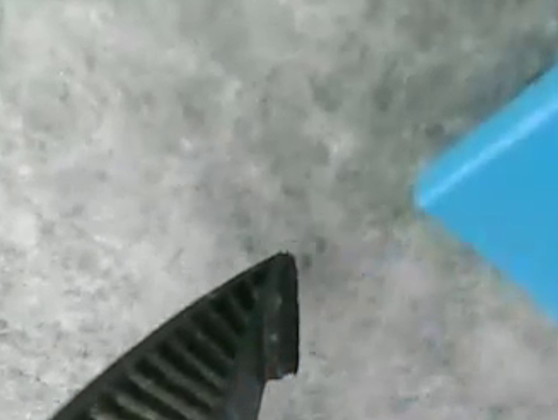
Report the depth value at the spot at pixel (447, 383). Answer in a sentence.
The distance from the camera to the spot at pixel (447, 383) comes out to 5.5 inches.

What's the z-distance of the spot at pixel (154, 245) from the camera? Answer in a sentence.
The camera is separated from the spot at pixel (154, 245) by 5.2 inches.

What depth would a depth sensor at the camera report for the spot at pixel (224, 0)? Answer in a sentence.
The spot at pixel (224, 0) appears at a camera distance of 3.9 inches.

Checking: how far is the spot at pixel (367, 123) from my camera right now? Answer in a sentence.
From where the picture was taken, the spot at pixel (367, 123) is about 4.2 inches away.

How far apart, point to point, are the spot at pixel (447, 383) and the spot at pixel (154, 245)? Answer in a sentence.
Between the spot at pixel (447, 383) and the spot at pixel (154, 245), the distance is 2.2 inches.

